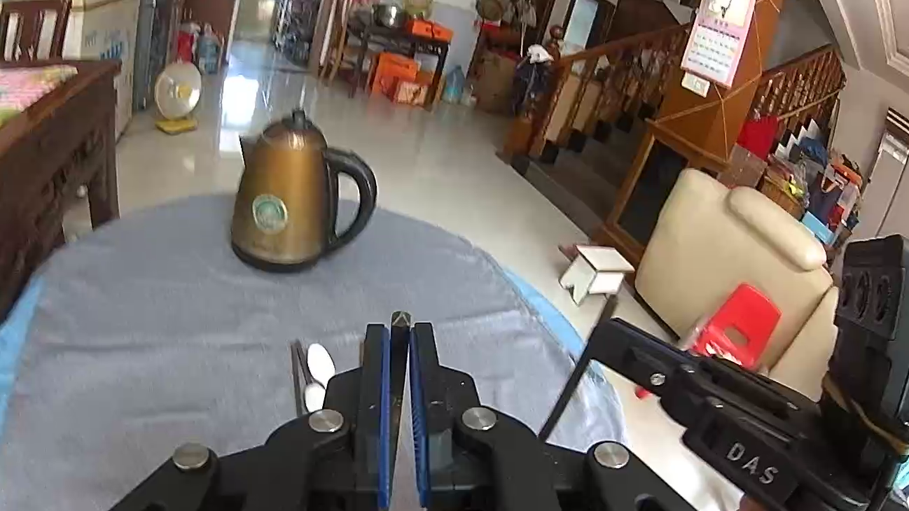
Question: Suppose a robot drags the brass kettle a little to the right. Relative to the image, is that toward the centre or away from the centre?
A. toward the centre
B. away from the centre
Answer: A.

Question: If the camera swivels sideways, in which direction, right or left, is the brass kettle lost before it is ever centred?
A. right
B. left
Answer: A.

